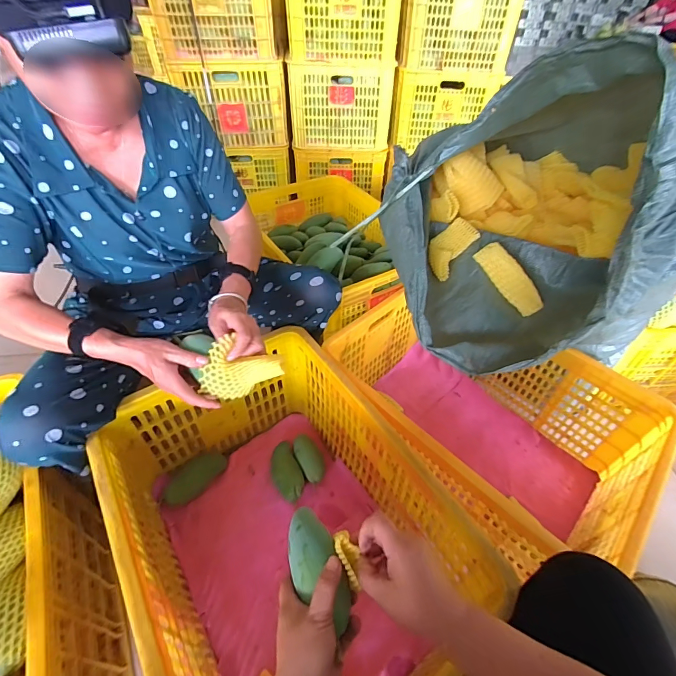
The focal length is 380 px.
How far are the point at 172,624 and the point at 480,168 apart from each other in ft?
2.90

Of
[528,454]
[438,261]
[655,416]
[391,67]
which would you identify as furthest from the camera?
[391,67]

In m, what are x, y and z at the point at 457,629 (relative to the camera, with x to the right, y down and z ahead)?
(0.110, 0.266, 0.351)

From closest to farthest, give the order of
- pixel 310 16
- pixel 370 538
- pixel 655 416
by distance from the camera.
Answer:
pixel 370 538 < pixel 655 416 < pixel 310 16

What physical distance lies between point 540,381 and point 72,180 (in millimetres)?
1018

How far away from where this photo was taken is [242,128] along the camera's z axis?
1517 millimetres

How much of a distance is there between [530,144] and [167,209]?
755mm

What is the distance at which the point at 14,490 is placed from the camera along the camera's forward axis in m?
0.58

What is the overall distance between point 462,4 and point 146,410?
5.398ft

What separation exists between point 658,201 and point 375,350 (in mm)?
658

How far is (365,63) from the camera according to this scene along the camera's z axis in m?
1.39

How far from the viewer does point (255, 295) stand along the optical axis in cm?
82.9

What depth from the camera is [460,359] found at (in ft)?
1.62

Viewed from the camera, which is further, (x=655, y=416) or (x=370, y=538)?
(x=655, y=416)

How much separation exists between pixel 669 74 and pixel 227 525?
1.01 meters

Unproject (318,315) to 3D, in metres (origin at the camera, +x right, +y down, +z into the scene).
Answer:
(-0.039, -0.049, 0.797)

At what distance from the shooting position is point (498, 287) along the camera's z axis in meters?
0.59

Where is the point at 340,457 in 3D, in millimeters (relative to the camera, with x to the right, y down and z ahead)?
(8, 280, 902)

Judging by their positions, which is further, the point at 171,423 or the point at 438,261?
the point at 171,423

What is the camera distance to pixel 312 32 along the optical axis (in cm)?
131.1

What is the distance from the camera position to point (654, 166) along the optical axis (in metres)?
0.40

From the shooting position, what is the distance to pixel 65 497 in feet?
2.29

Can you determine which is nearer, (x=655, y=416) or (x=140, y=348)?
(x=140, y=348)
